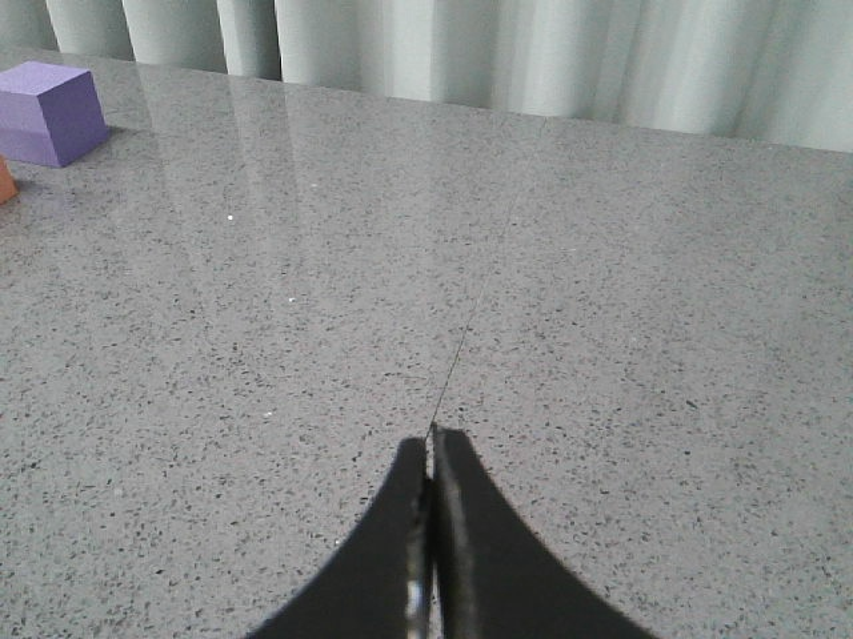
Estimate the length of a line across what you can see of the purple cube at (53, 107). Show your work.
True span ≈ 8.1 cm
Edge pixels: (53, 65), (53, 165)
Span in pixels = 165 - 65 = 100 px
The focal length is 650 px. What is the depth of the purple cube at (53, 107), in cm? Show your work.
Distance from the camera = focal length * true span / span in pixels = 650 * 8.1 / 100 = 52.6 cm
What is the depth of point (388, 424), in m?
0.32
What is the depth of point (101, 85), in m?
0.67
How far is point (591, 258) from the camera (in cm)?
44.1
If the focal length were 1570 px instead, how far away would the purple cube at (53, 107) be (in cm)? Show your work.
Distance from the camera = focal length * true span / span in pixels = 1570 * 8.1 / 100 = 127.2 cm
